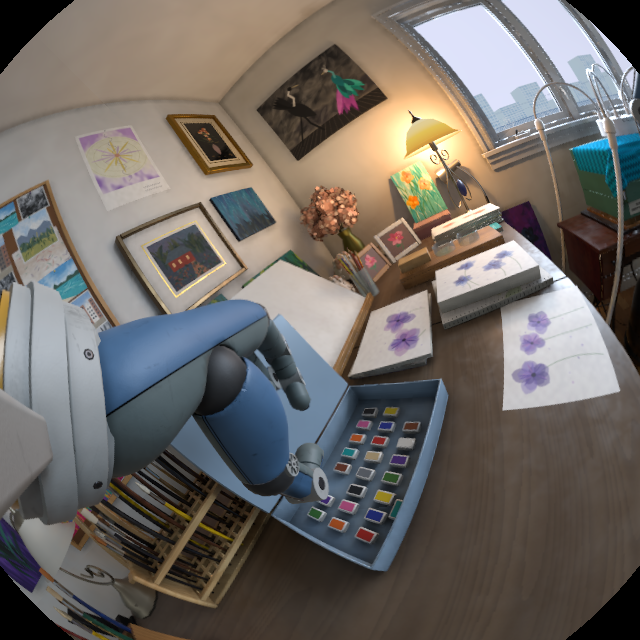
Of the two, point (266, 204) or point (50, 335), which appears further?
point (266, 204)

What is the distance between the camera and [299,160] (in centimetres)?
135.0

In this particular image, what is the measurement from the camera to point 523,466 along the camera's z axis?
187 mm

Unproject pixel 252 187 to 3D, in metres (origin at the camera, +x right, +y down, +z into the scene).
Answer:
(-0.397, -0.780, 1.247)

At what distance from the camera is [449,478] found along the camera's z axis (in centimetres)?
24.8

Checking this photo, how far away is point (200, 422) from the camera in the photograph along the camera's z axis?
0.104 metres

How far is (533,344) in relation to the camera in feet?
1.023

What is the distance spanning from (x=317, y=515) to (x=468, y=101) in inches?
71.11

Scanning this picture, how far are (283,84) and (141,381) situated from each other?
180.9 centimetres

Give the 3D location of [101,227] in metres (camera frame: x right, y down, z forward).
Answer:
(-0.768, -0.325, 0.564)

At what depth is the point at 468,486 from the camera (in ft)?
0.721

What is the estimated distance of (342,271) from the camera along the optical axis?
122.5 centimetres

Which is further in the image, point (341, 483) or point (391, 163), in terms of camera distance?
point (391, 163)

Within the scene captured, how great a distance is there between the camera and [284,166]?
140.7 cm

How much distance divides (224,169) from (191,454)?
4.339ft

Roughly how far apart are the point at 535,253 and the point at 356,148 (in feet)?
3.819

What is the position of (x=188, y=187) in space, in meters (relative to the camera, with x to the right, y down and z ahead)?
(-0.613, -0.617, 0.900)

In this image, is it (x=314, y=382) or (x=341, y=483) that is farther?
(x=314, y=382)

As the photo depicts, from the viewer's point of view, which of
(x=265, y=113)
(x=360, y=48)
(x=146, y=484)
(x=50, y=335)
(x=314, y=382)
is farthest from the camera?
(x=265, y=113)

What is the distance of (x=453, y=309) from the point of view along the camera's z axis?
0.526 metres

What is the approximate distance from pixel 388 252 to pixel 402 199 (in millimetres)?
451

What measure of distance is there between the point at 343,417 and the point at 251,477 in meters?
0.369

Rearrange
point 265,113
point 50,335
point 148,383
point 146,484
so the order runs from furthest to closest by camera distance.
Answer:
point 265,113 → point 146,484 → point 148,383 → point 50,335
